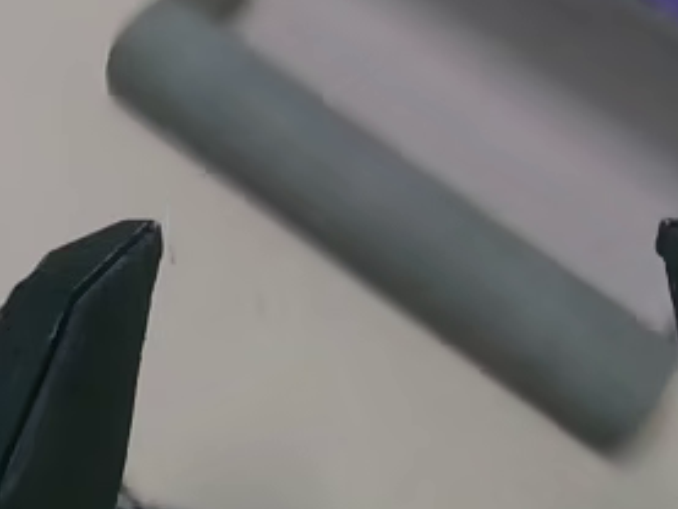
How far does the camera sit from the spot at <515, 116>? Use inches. 11.2 inches
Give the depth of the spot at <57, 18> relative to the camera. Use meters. 0.266 meters
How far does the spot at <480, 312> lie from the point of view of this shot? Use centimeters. 22.4 centimeters
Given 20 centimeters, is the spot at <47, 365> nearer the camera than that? Yes
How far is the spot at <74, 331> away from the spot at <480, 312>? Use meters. 0.142 meters
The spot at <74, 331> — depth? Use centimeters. 9.4 centimeters
